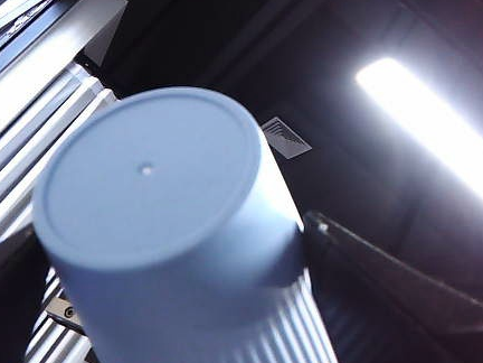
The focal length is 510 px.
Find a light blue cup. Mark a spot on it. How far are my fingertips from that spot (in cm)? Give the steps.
Where the fingertips would meet: pixel (177, 231), depth ≈ 13.3 cm
Light blue cup: pixel (167, 222), depth ≈ 10.2 cm
Ahead = object depth − fingertip depth = 10.2 − 13.3 = -3.1 cm
Right of the fingertips ≈ -0.2 cm
Down from the fingertips ≈ -0.8 cm
Distance = √(ahead² + right² + down²) = √((-3.1)² + (-0.2)² + (-0.8)²) = 3.2 cm
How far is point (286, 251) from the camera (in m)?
0.114
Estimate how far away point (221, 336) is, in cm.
10.6
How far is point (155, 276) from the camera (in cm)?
9.8
